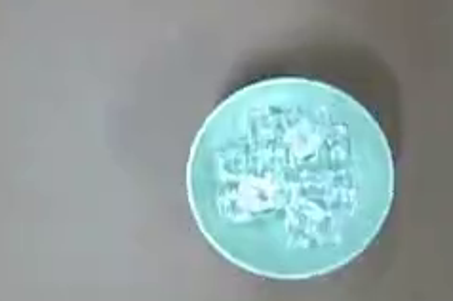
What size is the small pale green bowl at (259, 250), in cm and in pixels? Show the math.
Actual size ~ 13.8 cm
Opposite edges: (187, 179), (393, 179)
Size in pixels = 393 - 187 = 206 px
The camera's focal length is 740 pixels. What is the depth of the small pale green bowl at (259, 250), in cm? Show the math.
Depth = focal length * actual size / size in pixels = 740 * 13.8 / 206 = 49.6 cm
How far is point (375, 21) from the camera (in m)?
0.515
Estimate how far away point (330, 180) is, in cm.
51.0
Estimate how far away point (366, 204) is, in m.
0.504
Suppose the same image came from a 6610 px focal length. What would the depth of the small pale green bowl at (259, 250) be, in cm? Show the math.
Depth = focal length * actual size / size in pixels = 6610 * 13.8 / 206 = 442.8 cm
